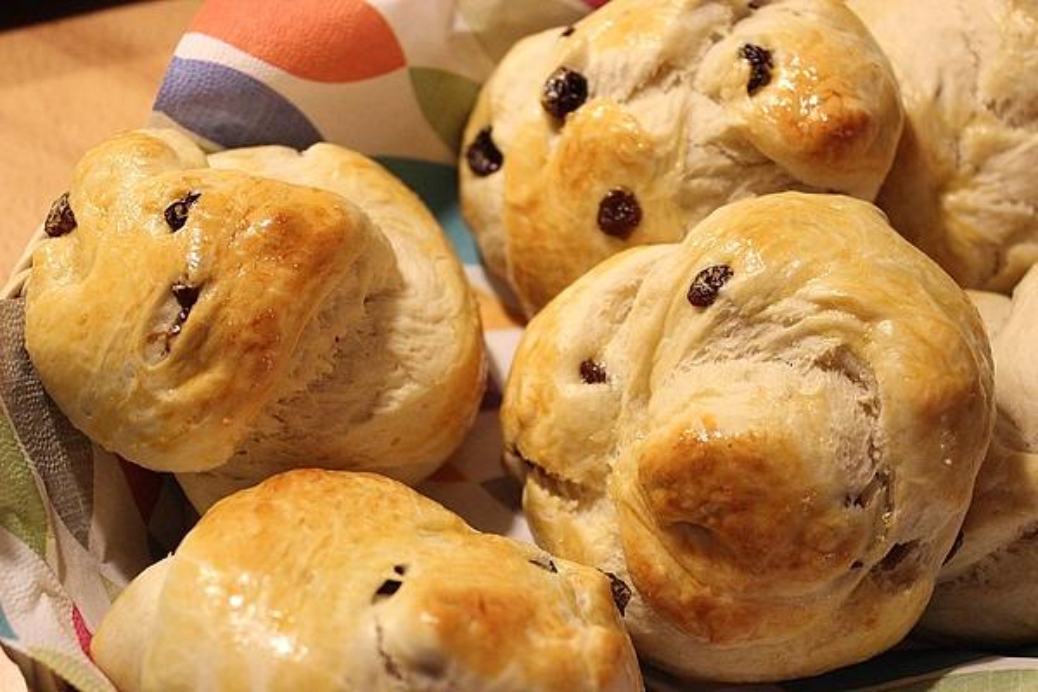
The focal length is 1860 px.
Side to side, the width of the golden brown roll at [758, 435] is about 9cm.
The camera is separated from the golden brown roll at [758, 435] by 33cm.
